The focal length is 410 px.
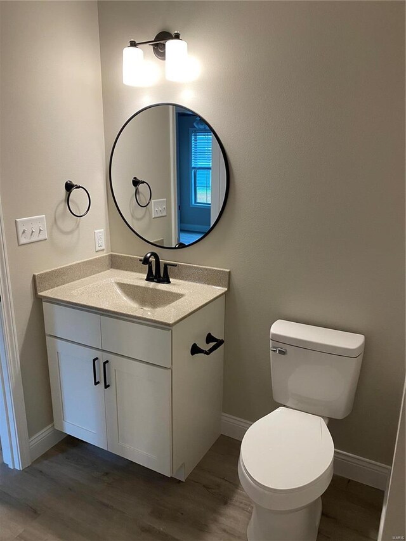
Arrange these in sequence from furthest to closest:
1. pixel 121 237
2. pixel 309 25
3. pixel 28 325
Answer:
pixel 121 237 → pixel 28 325 → pixel 309 25

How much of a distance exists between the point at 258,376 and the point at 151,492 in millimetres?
760

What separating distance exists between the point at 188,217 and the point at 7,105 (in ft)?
3.13

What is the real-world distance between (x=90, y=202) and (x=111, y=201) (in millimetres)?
148

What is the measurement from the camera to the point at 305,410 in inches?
74.2

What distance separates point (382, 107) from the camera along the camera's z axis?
5.27 ft

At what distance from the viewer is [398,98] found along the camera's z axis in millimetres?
1571

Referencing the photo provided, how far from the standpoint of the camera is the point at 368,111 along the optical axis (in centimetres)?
163

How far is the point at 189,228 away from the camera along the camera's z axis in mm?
2154

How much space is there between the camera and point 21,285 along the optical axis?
6.28ft

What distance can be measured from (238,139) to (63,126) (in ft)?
2.83

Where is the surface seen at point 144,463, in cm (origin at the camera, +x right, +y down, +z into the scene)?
(-28, 91, 192)

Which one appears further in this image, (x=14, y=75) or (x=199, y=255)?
(x=199, y=255)

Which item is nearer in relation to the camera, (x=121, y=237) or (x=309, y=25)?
(x=309, y=25)

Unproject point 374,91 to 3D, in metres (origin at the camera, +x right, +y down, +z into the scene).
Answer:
(0.68, -0.71, 1.61)

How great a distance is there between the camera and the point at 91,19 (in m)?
2.07

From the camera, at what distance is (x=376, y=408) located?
189 cm

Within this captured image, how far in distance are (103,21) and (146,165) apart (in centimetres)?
76

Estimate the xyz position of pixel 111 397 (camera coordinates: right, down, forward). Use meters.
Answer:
(-0.43, 0.60, 1.93)

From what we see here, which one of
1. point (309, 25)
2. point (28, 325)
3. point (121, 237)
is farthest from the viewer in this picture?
point (121, 237)

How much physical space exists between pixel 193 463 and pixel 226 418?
332 mm

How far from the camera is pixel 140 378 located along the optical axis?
1.82 m

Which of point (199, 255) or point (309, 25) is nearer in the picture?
point (309, 25)
